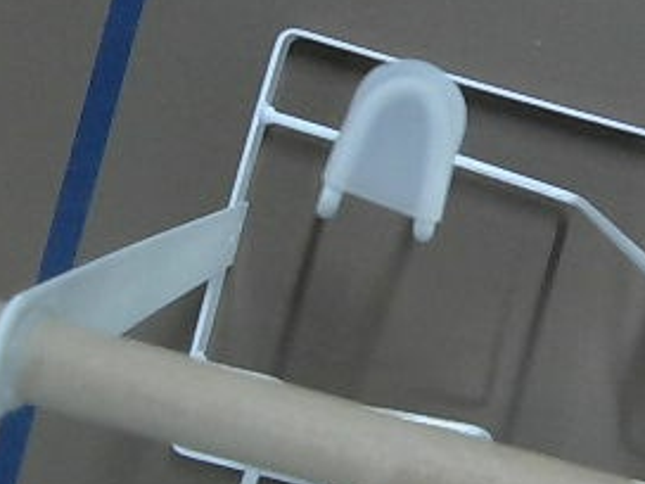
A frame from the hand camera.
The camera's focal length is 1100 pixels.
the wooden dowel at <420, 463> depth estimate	0.17 m
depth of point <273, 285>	0.34 m
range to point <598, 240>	0.33 m
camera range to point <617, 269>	0.33 m
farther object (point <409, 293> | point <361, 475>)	point <409, 293>
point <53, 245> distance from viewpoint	0.35 m
